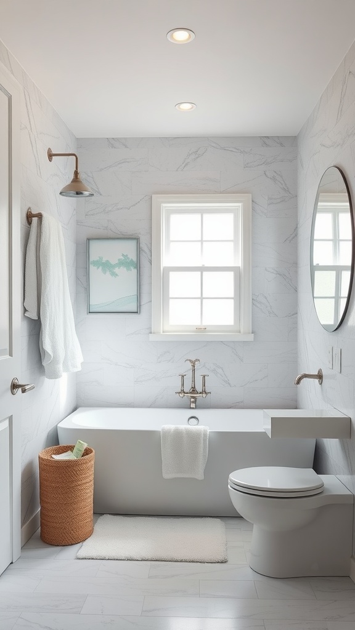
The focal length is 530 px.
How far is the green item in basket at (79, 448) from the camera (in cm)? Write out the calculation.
Opposite edges: (83, 441), (75, 458)
True size ≈ 11.1 cm
Apparent size = sqrt((83 - 75)^2 + (458 - 441)^2) = 19 px
Distance from the camera = focal length * true size / apparent size = 530 * 11.1 / 19 = 309.6 cm
